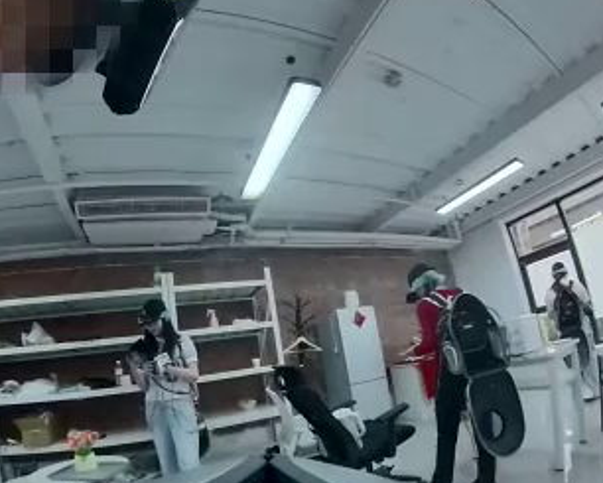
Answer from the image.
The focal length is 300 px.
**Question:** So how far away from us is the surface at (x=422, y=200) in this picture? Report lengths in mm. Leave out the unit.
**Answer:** 3989

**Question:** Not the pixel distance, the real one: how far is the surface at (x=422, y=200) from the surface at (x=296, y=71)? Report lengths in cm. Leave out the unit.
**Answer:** 262.4

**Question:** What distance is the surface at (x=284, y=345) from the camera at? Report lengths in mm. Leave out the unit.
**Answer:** 3360

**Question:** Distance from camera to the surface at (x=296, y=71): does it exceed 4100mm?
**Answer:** No.

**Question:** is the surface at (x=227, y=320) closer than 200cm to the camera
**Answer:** No.

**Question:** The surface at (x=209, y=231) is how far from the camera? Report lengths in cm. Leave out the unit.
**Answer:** 322.0

